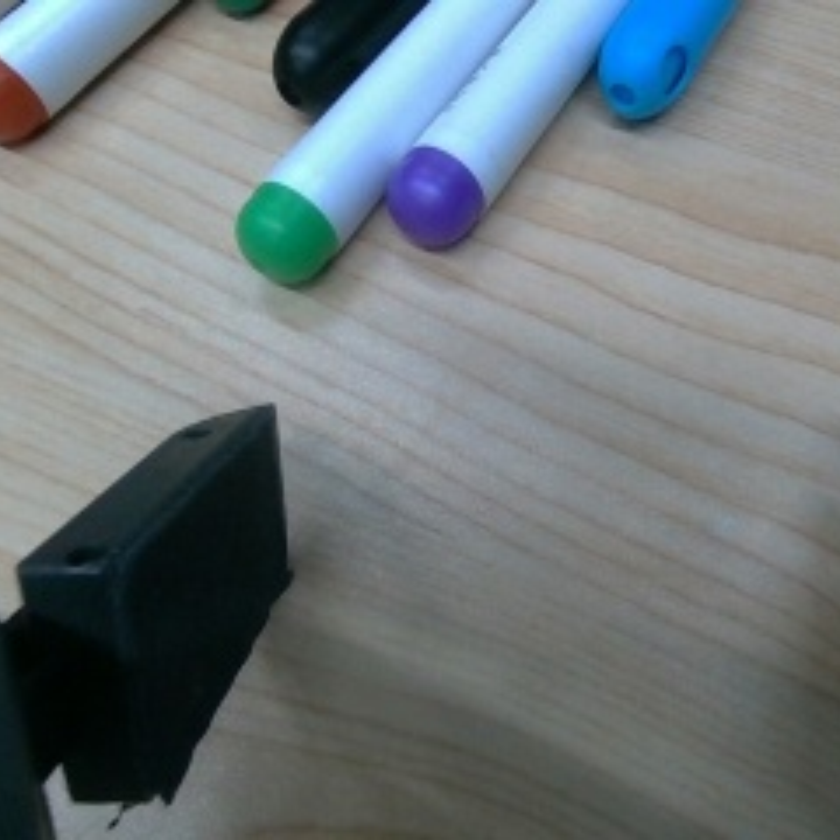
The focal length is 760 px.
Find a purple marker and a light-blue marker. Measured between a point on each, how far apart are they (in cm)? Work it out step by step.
Purple marker: pixel (456, 169), depth ≈ 11.8 cm
Light-blue marker: pixel (663, 36), depth ≈ 12.9 cm
Offset across the image ≈ 4.4 cm
Depth offset = 12.9 - 11.8 = 1.1 cm
Straight-line distance = √(offset across the image² + depth offset²) = √(4.4² + 1.1²) = 4.5 cm
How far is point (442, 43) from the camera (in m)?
0.130
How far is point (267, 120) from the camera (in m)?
0.142
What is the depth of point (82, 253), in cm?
12.8
